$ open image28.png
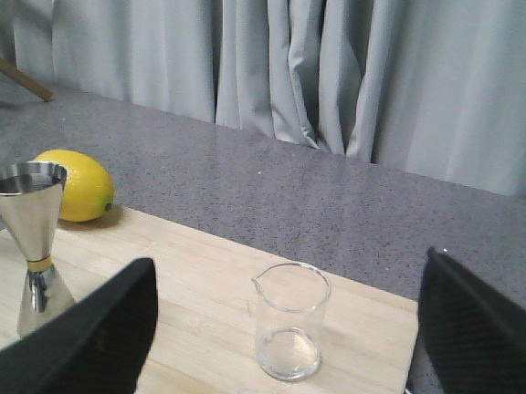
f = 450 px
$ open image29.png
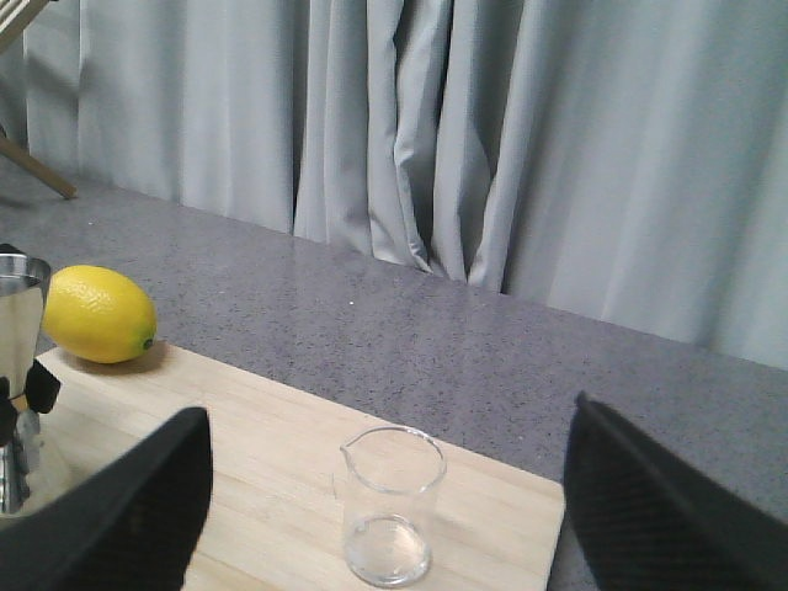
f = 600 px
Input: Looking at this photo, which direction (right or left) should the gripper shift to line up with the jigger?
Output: Left
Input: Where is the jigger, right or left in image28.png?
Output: Left
